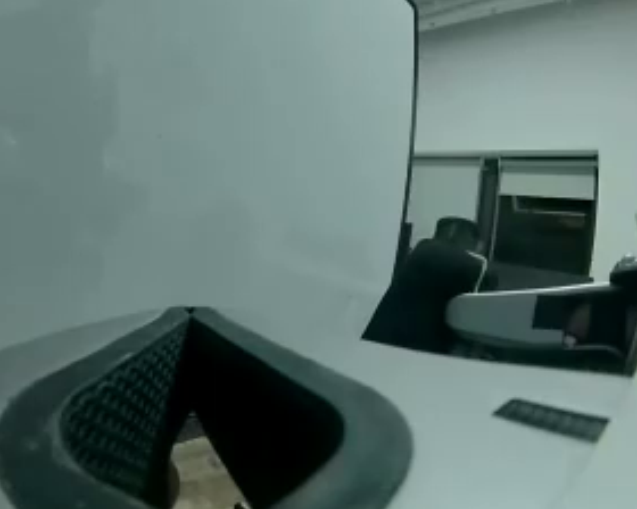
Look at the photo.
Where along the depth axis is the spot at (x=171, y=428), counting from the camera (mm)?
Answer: 104
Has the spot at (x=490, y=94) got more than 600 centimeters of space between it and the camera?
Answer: Nope
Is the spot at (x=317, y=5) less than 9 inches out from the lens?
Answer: Nope
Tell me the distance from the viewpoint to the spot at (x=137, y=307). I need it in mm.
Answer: 335
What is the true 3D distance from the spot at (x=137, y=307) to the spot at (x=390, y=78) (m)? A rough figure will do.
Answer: 0.63
